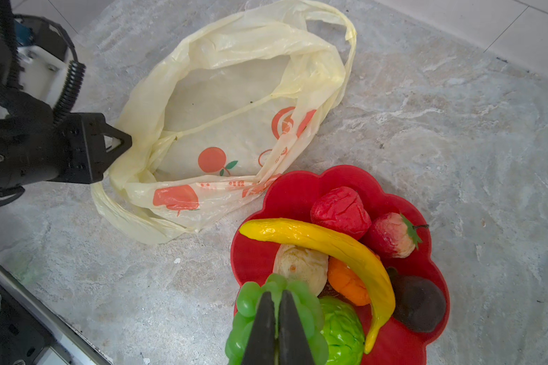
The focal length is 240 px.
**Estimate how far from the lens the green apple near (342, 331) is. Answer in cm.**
24.8 centimetres

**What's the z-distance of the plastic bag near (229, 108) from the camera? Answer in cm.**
41.1 centimetres

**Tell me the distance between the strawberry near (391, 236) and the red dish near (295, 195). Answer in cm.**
12.7 centimetres

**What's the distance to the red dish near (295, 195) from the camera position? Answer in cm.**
32.6 centimetres

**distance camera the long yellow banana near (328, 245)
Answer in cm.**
25.6 centimetres

